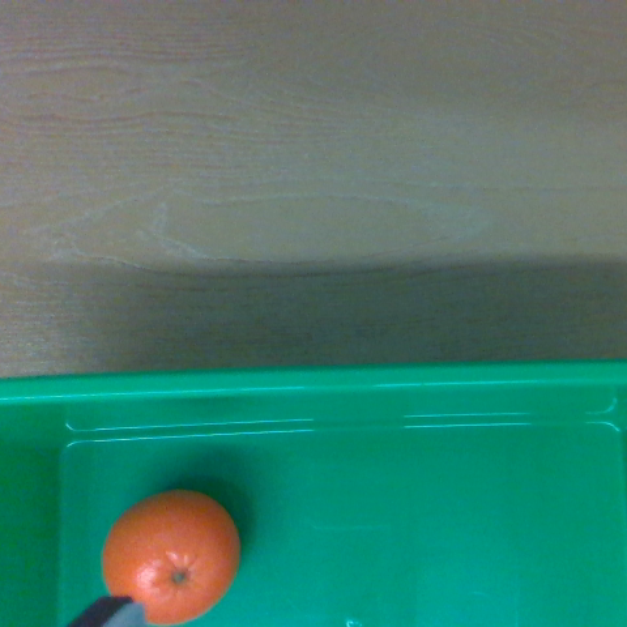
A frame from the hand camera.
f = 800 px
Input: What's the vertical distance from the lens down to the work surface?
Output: 504 millimetres.
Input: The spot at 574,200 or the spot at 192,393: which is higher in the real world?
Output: The spot at 192,393.
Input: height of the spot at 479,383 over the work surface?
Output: 130 millimetres.
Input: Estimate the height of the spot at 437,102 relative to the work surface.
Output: 0 millimetres.
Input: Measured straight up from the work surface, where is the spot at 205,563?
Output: 67 millimetres.
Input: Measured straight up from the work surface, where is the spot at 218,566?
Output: 62 millimetres.
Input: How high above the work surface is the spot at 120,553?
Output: 66 millimetres.
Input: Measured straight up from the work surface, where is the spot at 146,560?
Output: 72 millimetres.
